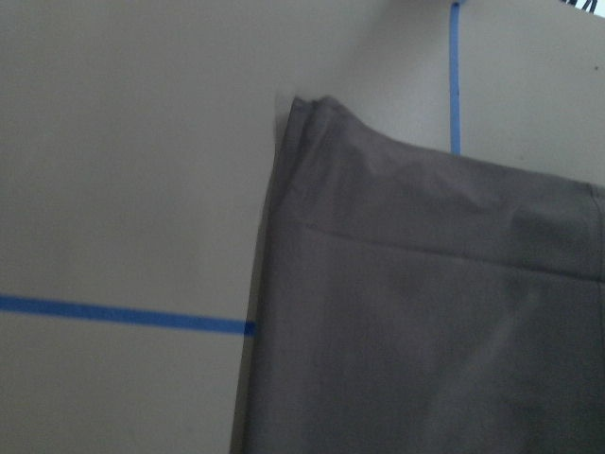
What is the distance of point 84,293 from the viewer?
274mm

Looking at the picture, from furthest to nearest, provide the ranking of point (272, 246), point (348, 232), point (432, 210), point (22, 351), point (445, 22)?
point (445, 22) > point (432, 210) > point (348, 232) > point (272, 246) > point (22, 351)

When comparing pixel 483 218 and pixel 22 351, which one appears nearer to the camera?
pixel 22 351

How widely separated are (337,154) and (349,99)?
0.175ft

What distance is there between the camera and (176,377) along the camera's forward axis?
279 millimetres

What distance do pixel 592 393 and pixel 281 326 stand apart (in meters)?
0.28

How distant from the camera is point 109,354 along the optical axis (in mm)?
273

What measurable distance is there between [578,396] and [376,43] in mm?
350

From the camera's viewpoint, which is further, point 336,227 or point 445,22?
point 445,22

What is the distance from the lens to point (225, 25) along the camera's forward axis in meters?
0.34

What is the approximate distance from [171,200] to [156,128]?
0.05 metres

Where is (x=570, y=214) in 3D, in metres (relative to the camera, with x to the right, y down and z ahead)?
(0.252, -0.015, 0.414)

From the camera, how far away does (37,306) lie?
0.27 metres

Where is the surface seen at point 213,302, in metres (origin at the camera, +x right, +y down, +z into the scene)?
(-0.060, 0.049, 0.296)

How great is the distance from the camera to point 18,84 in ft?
0.93

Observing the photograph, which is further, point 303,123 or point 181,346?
point 303,123

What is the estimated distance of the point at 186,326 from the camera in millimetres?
289

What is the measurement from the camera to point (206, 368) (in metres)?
0.29

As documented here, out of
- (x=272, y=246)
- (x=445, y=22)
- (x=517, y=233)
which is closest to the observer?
(x=272, y=246)

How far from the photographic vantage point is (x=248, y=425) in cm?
28.7

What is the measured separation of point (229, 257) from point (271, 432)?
0.12m

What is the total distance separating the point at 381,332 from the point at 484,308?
9.5 cm

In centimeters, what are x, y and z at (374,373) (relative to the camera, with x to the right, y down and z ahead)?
(5.2, 10.4, 32.0)
